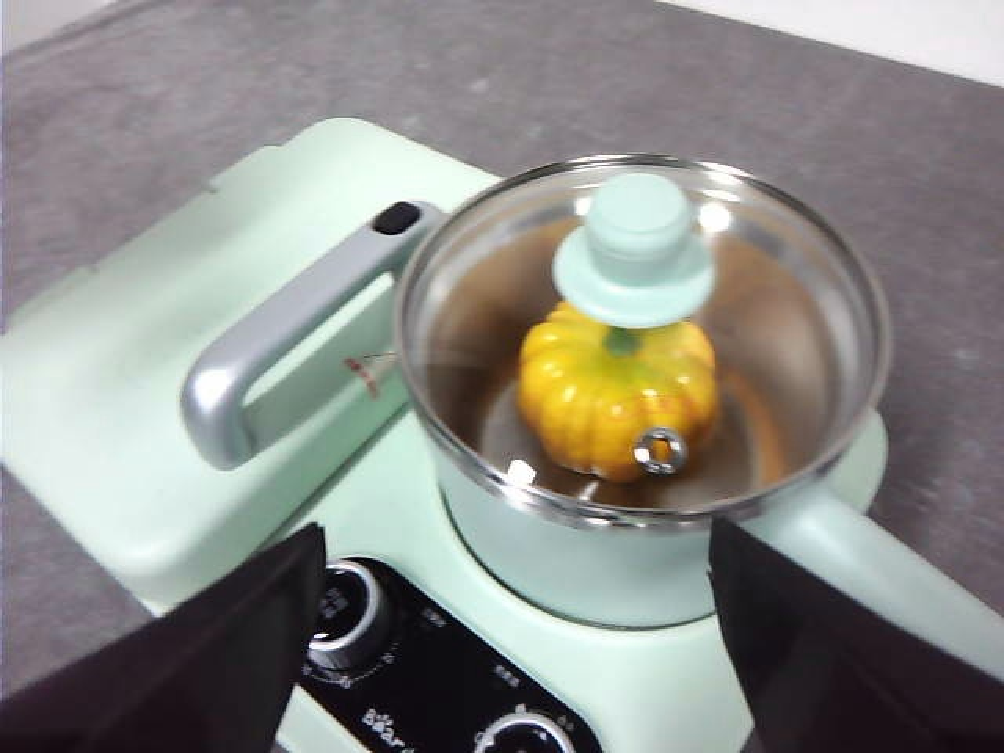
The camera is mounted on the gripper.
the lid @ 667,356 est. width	15.2 centimetres.
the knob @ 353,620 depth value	24.4 centimetres.
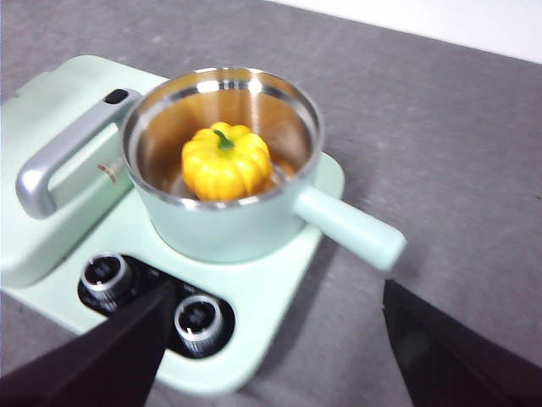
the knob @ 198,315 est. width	3.1 centimetres.
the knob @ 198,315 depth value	27.5 centimetres.
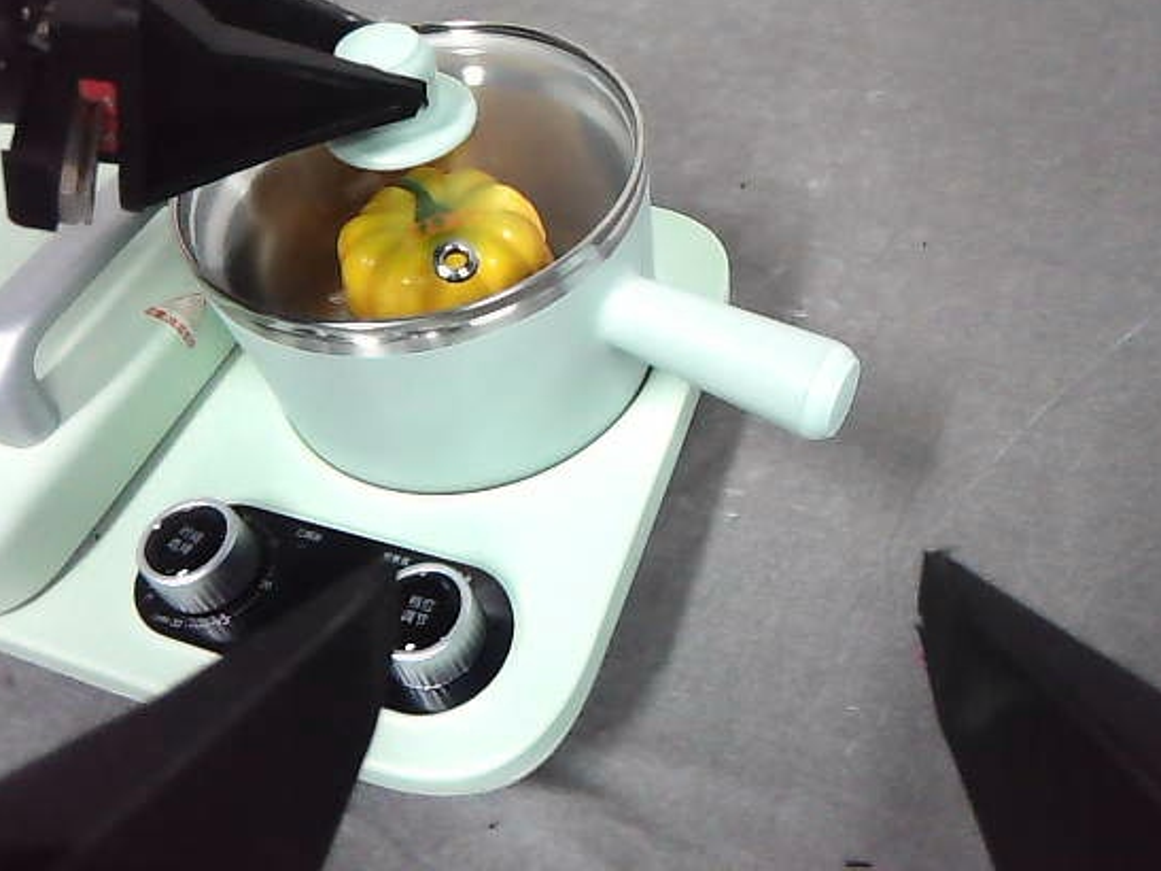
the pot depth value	30.2 centimetres.
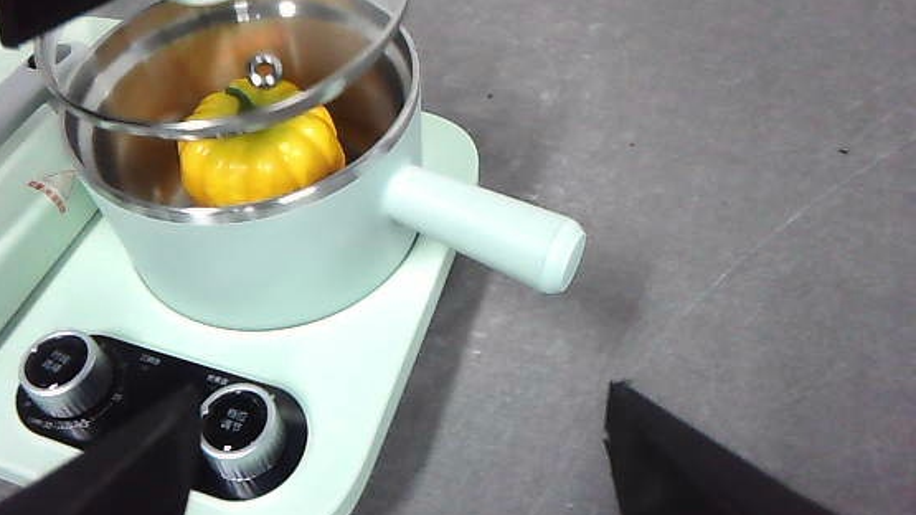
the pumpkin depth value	35.0 centimetres.
